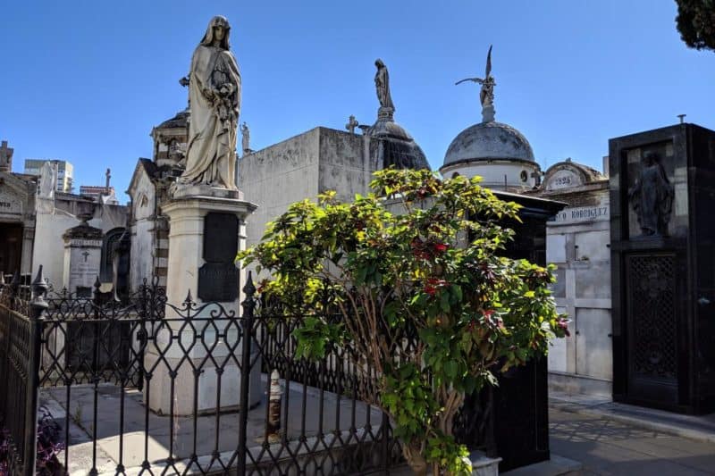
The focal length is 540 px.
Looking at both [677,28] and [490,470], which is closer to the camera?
[490,470]

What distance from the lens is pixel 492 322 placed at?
134 inches

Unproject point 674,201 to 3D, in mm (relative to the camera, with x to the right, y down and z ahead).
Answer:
(5257, -608, 8891)

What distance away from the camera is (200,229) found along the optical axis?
6266 mm

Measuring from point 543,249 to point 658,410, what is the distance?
4964 mm

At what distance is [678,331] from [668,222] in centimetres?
181

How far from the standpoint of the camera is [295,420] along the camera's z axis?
19.4 feet

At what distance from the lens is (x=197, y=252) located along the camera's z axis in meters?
6.24

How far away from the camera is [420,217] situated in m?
3.85

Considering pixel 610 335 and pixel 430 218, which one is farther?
pixel 610 335

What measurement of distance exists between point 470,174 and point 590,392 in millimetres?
10899

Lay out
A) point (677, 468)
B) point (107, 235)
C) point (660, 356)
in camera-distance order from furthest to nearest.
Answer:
point (107, 235)
point (660, 356)
point (677, 468)

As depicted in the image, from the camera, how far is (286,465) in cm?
442

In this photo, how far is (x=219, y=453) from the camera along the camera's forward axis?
165 inches

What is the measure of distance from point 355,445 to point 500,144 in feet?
55.0

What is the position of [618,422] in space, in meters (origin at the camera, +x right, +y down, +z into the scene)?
(3.92, 2.79, 8.07)

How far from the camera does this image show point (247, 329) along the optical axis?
403 centimetres

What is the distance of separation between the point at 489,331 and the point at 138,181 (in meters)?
14.8

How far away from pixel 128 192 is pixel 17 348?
45.0 ft

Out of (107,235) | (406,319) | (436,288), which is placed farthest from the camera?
(107,235)

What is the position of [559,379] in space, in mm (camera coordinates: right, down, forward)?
(3934, 2774, 10461)

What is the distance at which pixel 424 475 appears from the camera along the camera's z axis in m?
4.14

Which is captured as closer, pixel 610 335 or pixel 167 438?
pixel 167 438
